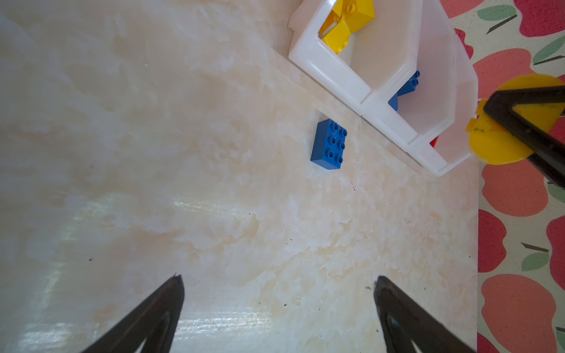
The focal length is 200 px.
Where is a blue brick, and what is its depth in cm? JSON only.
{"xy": [328, 148], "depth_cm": 22.6}
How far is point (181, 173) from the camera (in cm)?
15.9
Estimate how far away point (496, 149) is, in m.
0.168
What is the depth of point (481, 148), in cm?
17.4
